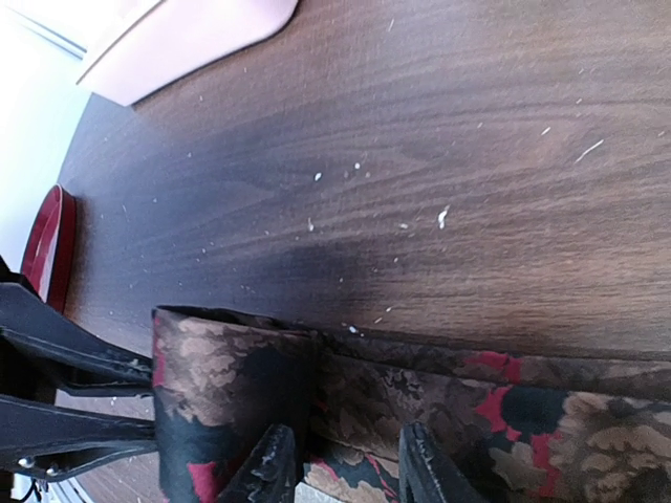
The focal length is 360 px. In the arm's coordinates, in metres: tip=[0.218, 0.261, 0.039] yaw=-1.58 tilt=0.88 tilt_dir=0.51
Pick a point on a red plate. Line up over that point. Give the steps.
Red plate: pixel (57, 261)
Going straight down, the gripper lands at: (382, 426)
Offset right in the image ≈ -0.392 m
Offset up in the image ≈ 0.117 m
Image right, in the arm's axes = (cos(yaw), sin(yaw)) = (cos(-1.58), sin(-1.58)) = (-0.009, -1.000)
Image up, in the arm's axes = (-sin(yaw), cos(yaw)) = (1.000, -0.009)
Move = offset right · image right + offset up · image up = -0.392 · (-0.009, -1.000) + 0.117 · (1.000, -0.009) = (0.121, 0.391) m
New position = tip + move = (0.218, 0.261) + (0.121, 0.391) = (0.339, 0.652) m
Length of the move = √(0.121² + 0.391²) = 0.409 m
Lined up before the move (within 0.02 m)? 0.409 ≥ 0.02, so no
